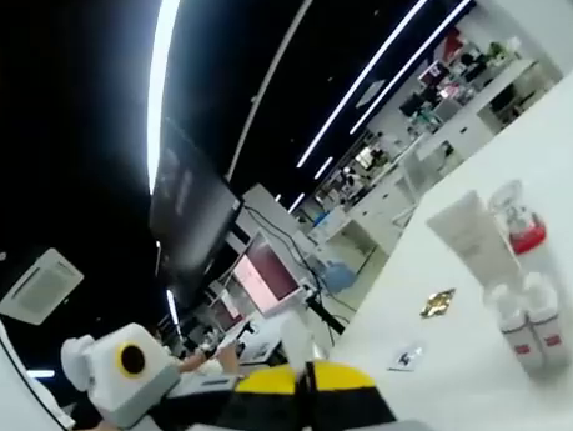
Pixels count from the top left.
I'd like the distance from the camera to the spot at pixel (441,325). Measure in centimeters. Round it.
Depth: 34 centimeters.
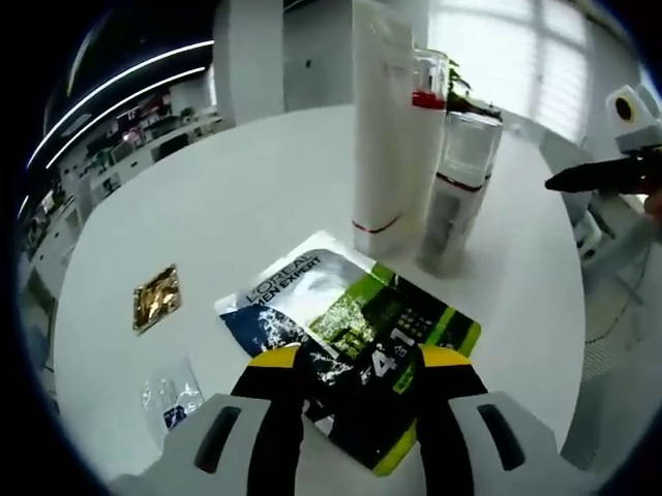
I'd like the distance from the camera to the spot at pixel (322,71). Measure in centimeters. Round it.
Depth: 211 centimeters.
